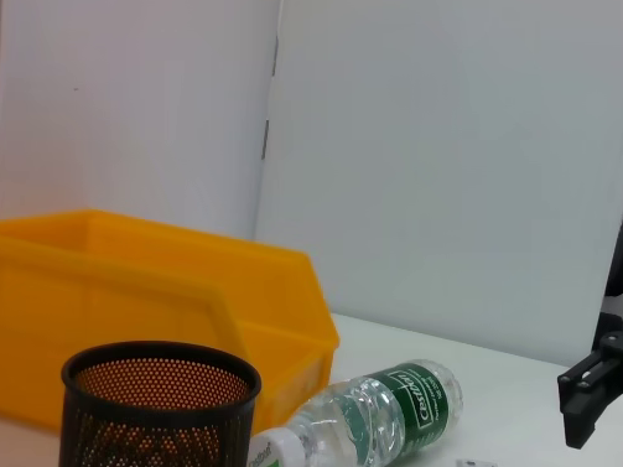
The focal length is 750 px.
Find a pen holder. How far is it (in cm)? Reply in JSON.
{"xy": [157, 414], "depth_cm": 28.2}
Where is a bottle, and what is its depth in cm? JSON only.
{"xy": [364, 421], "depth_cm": 45.3}
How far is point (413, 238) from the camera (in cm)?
82.5
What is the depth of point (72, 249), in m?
0.560
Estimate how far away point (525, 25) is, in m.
0.757
